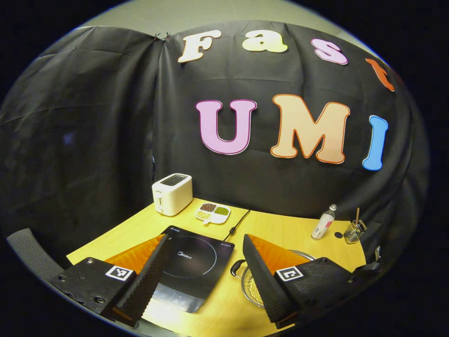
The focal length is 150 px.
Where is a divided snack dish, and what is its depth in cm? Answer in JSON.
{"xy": [213, 213], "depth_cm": 69.0}
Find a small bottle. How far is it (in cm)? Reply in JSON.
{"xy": [324, 222], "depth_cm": 42.0}
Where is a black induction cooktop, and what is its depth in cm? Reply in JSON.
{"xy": [195, 262], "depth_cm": 36.3}
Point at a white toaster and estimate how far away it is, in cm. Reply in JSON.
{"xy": [172, 193], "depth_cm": 63.1}
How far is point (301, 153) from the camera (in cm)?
53.5
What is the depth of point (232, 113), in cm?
62.3
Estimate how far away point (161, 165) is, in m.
0.895
